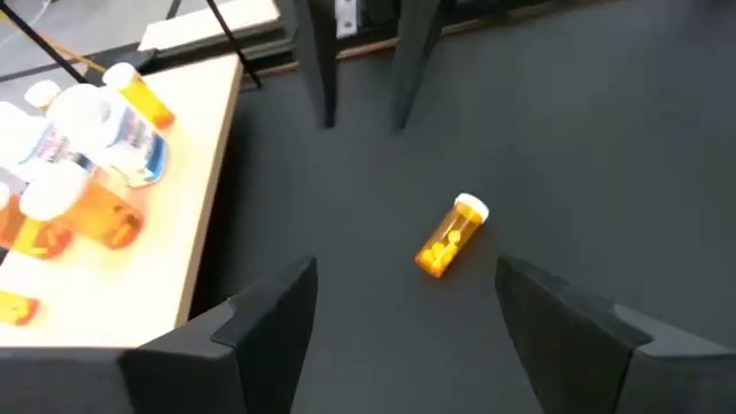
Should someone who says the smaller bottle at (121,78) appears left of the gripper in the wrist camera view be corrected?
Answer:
no
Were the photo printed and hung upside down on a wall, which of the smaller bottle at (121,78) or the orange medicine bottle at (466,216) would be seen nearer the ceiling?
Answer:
the orange medicine bottle
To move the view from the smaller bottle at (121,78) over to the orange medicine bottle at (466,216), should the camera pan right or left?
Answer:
right
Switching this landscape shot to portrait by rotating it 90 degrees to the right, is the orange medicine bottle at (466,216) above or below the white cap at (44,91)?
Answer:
below
